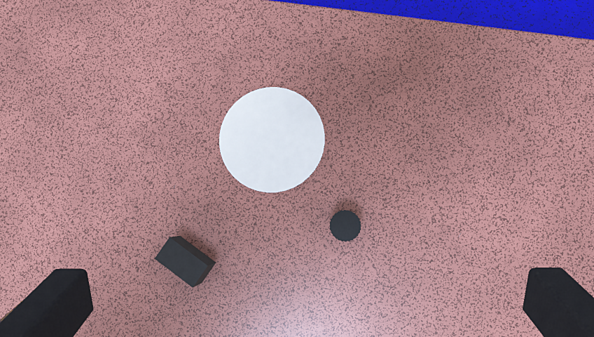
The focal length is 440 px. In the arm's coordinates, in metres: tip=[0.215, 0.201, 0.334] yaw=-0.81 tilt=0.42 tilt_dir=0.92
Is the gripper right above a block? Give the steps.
Block: at (185, 260)
Spot straight below the gripper: (327, 235)
Offset right in the image ≈ -0.122 m
Offset up in the image ≈ -0.021 m
Image right, in the arm's axes = (cos(yaw), sin(yaw)) = (cos(-0.81), sin(-0.81)) = (0.689, -0.724)
Image up, in the arm's axes = (-sin(yaw), cos(yaw)) = (0.724, 0.689)
Move = offset right × image right + offset up × image up = -0.122 × (0.689, -0.724) + (-0.021) × (0.724, 0.689) = (-0.099, 0.074) m
Goal = tip + move = (0.215, 0.201) + (-0.099, 0.074) = (0.116, 0.275) m
Length of the move = √((-0.099)² + 0.074²) = 0.124 m
Lined up (within 0.02 m)? 0.124 ≥ 0.02, so no
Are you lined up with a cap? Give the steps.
Cap: at (344, 225)
Spot straight below the gripper: (327, 235)
Offset right in the image ≈ 0.016 m
Offset up in the image ≈ 0.010 m
Image right, in the arm's axes = (cos(yaw), sin(yaw)) = (cos(-0.81), sin(-0.81)) = (0.689, -0.724)
Image up, in the arm's axes = (-sin(yaw), cos(yaw)) = (0.724, 0.689)
Move = offset right × image right + offset up × image up = 0.016 × (0.689, -0.724) + 0.010 × (0.724, 0.689) = (0.018, -0.005) m
Goal = tip + move = (0.215, 0.201) + (0.018, -0.005) = (0.233, 0.196) m
Length of the move = √(0.018² + (-0.005)²) = 0.019 m
Lined up (within 0.02 m)? 0.019 < 0.02, so yes
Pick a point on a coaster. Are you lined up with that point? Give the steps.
Coaster: at (272, 140)
Spot straight below the gripper: (327, 235)
Offset right in the image ≈ -0.050 m
Offset up in the image ≈ 0.087 m
Image right, in the arm's axes = (cos(yaw), sin(yaw)) = (cos(-0.81), sin(-0.81)) = (0.689, -0.724)
Image up, in the arm's axes = (-sin(yaw), cos(yaw)) = (0.724, 0.689)
Move = offset right × image right + offset up × image up = -0.050 × (0.689, -0.724) + 0.087 × (0.724, 0.689) = (0.029, 0.096) m
Goal = tip + move = (0.215, 0.201) + (0.029, 0.096) = (0.244, 0.297) m
Length of the move = √(0.029² + 0.096²) = 0.100 m
Lined up (within 0.02 m)? 0.100 ≥ 0.02, so no
